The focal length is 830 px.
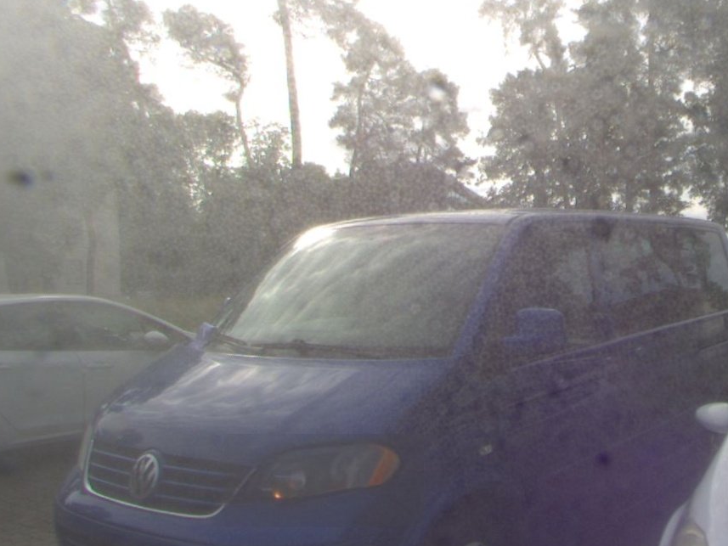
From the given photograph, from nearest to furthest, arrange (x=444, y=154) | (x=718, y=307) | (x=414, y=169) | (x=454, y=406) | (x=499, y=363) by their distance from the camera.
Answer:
(x=454, y=406) → (x=499, y=363) → (x=718, y=307) → (x=444, y=154) → (x=414, y=169)

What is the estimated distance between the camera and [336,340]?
3.66m

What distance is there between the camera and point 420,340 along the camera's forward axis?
3.43m

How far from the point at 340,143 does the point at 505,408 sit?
6740cm

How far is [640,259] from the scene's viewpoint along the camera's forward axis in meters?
4.62

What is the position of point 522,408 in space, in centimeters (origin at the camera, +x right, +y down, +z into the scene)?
(69, 57, 357)

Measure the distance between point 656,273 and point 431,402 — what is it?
2217 millimetres

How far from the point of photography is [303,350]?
12.0 ft

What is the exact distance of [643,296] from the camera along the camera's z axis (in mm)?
4523

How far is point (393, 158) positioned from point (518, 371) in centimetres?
6465

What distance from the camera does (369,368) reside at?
3.29 m

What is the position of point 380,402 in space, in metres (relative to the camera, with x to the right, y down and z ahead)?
(0.07, 0.45, 3.05)

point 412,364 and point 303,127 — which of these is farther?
point 303,127

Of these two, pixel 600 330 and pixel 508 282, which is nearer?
pixel 508 282

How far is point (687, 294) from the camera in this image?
5.07 meters

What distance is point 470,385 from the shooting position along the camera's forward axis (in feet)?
10.8

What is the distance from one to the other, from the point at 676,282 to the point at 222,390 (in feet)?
9.79

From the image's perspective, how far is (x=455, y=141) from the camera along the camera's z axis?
61.1 m

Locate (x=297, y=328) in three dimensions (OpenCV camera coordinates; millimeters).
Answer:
(-284, 242, 3926)

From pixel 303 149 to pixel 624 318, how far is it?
104 ft

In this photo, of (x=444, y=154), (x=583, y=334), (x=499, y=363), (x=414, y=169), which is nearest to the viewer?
(x=499, y=363)

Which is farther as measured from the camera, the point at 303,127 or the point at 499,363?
the point at 303,127

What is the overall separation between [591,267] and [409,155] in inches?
2378
